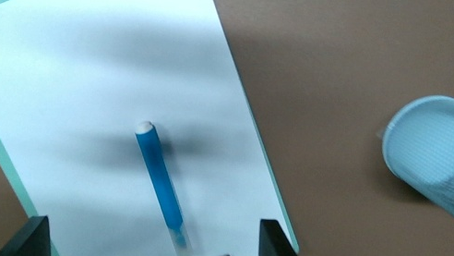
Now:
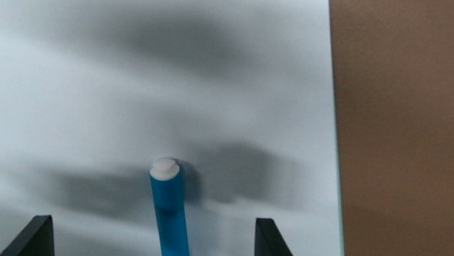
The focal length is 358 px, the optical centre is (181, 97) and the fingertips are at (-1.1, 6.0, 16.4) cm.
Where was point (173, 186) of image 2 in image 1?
[151, 137]
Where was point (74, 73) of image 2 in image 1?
[80, 78]
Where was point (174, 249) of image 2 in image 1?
[160, 177]
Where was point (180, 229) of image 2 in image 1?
[161, 165]
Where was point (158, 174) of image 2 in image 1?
[139, 131]
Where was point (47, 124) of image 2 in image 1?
[69, 113]
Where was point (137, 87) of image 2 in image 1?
[119, 80]
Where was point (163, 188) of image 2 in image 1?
[144, 138]
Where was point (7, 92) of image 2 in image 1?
[42, 98]
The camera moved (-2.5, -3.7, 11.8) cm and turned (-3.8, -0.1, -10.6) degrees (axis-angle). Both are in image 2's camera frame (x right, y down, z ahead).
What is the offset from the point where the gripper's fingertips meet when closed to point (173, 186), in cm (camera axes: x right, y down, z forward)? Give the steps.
Same point in image 1: (151, 137)
Lens distortion: small
With the camera's turn undone = (151, 137) rotated by (3.8, 0.1, 10.6) degrees = (147, 107)
Disparity in y = 107 - 186 = -79 px
Pixels from centre = 107 - 97 = 10 px
Depth = (focal length * move down - pixels from centre * move ahead) / disparity = (358 * (-3.7) - 10 * 11.8) / (-79) = (-1324.6 - 118) / (-79) = -1442.6 / (-79) = 18.3 cm
Right of the camera = (x - centre x) * depth / focal length = (173 - 181) * 18.3 / 358 = -0.4 cm
Down from the camera = (y - centre y) * depth / focal length = (186 - 97) * 18.3 / 358 = 4.5 cm
From the fingertips = (right, down, depth) - fingertips = (-0.4, 4.5, 18.3) - (-1.1, 6.0, 16.4) = (0.7, -1.5, 1.9) cm
Between the fingers? no
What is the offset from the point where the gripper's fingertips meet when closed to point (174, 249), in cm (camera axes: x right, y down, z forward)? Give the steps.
Same point in image 1: (160, 177)
Lens distortion: small
With the camera's turn undone = (160, 177) rotated by (3.8, 0.1, 10.6) degrees = (149, 147)
Disparity in y = 147 - 249 = -102 px
Pixels from centre = 147 - 97 = 50 px
Depth = (focal length * move down - pixels from centre * move ahead) / disparity = (358 * (-3.7) - 50 * 11.8) / (-102) = (-1324.6 - 590) / (-102) = -1914.6 / (-102) = 18.8 cm
Right of the camera = (x - centre x) * depth / focal length = (174 - 181) * 18.8 / 358 = -0.4 cm
Down from the camera = (y - centre y) * depth / focal length = (249 - 97) * 18.8 / 358 = 8.0 cm
From the fingertips = (right, down, depth) - fingertips = (-0.4, 8.0, 18.8) - (-1.1, 6.0, 16.4) = (0.7, 2.0, 2.4) cm
Between the fingers? no
